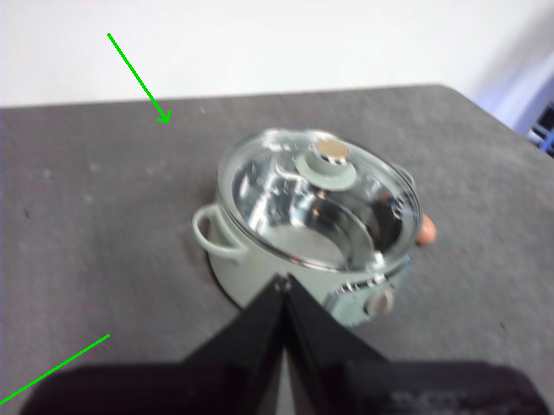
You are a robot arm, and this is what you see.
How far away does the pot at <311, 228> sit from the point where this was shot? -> 569 mm.
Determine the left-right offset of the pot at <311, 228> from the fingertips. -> Right: 41 mm.
